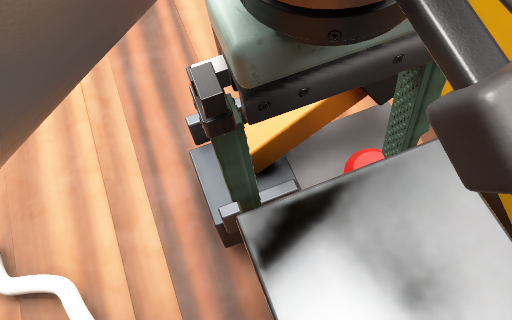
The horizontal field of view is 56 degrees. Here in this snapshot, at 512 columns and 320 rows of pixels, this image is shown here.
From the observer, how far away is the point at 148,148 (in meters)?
0.441

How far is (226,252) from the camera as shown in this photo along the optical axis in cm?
38.5

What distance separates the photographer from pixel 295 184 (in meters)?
0.322

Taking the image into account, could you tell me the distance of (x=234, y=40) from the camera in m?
0.146

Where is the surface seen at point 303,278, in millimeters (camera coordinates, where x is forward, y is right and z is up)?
(190, 19, -47)

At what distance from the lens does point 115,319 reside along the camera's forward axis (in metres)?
0.368

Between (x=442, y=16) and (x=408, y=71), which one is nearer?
(x=442, y=16)

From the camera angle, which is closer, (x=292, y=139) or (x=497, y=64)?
(x=497, y=64)

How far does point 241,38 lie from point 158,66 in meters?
0.362

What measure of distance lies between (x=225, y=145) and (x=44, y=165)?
1.006ft

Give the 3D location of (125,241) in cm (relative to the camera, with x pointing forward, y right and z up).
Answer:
(40.1, -10.9, -6.8)

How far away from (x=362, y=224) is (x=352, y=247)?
0.036ft

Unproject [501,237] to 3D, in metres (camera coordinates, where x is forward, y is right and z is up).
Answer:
(0.190, 0.098, -0.031)

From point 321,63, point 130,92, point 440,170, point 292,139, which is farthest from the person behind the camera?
point 130,92

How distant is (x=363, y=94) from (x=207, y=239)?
6.80 inches

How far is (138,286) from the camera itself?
14.99 inches

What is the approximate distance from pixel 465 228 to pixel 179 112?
316 millimetres

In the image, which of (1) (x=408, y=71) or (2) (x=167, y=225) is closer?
(1) (x=408, y=71)

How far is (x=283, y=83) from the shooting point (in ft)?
0.534

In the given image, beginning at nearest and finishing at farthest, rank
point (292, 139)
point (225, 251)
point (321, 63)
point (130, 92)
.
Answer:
point (321, 63) → point (292, 139) → point (225, 251) → point (130, 92)

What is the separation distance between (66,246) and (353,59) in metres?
0.323

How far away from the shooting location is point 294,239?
199mm

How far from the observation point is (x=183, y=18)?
52.2 centimetres
